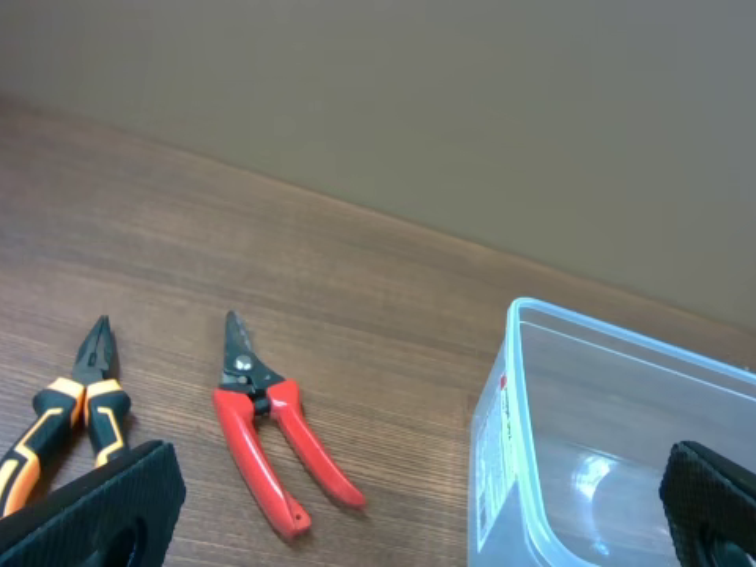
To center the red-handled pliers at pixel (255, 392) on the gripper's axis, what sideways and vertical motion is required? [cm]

left 10.3 / down 12.1

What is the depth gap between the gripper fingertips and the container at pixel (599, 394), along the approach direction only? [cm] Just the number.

21.0

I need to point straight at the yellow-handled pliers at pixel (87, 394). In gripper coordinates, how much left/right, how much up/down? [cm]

left 17.4 / down 9.3

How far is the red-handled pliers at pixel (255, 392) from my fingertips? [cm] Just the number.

23.7

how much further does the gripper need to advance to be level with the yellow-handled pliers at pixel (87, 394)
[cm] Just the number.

13.8

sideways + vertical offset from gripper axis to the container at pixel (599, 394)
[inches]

right 4.7 / down 5.8

